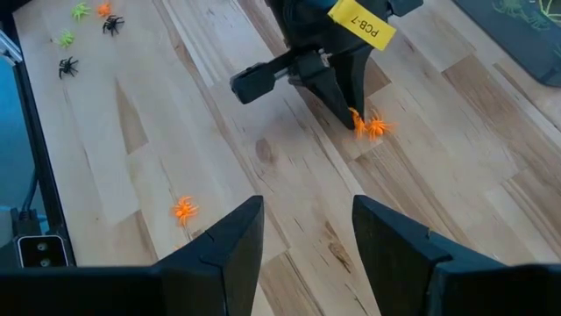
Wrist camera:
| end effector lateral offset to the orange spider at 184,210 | left: 121 mm |
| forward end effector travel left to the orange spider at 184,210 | 174 mm |
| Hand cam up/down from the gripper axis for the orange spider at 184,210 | down |
